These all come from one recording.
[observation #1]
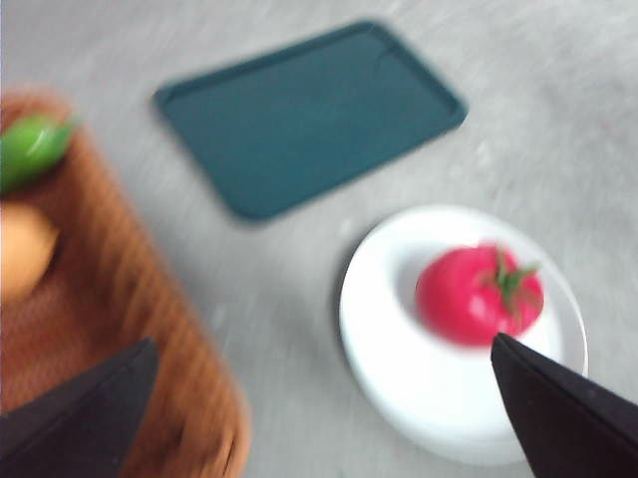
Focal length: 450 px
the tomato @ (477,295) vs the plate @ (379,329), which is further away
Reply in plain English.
The plate is further.
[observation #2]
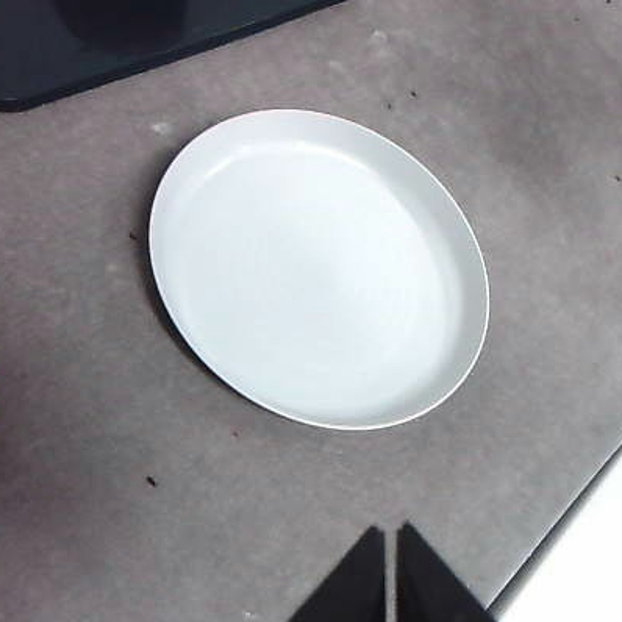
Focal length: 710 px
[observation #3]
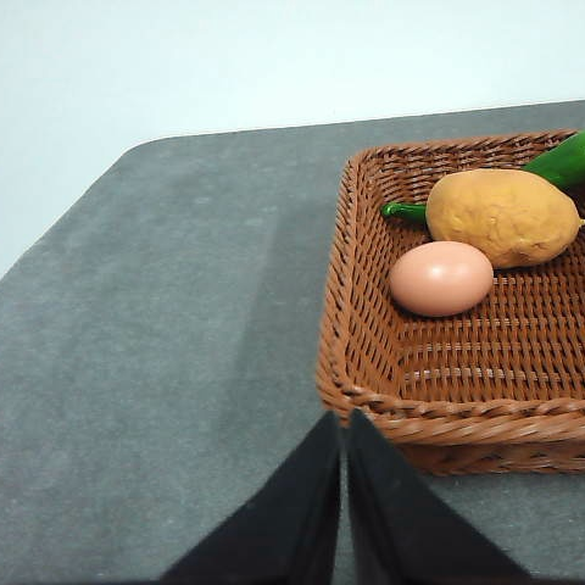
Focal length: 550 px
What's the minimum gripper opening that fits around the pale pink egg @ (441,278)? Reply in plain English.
That'd be about 2.3 inches.
